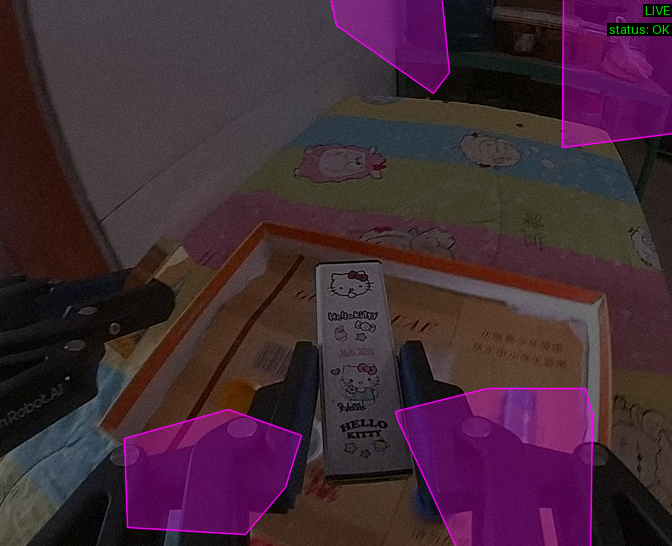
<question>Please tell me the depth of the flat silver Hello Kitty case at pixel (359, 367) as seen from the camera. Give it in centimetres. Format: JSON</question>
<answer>{"answer_cm": 11.8}</answer>
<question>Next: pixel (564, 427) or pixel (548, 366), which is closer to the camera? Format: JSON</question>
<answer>{"answer": "pixel (564, 427)"}</answer>
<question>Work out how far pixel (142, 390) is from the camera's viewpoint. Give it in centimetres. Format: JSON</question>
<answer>{"answer_cm": 24.5}</answer>
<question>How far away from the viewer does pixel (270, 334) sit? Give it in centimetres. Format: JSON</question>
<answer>{"answer_cm": 29.0}</answer>
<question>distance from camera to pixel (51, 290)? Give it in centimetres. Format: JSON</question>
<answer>{"answer_cm": 14.2}</answer>
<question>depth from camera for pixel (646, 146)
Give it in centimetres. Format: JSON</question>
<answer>{"answer_cm": 156.2}</answer>
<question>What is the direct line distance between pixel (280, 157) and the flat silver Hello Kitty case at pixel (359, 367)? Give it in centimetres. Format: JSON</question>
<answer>{"answer_cm": 45.4}</answer>
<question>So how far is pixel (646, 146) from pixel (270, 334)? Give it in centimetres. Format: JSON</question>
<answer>{"answer_cm": 228.0}</answer>
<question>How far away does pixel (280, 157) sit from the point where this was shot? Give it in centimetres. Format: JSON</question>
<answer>{"answer_cm": 52.2}</answer>
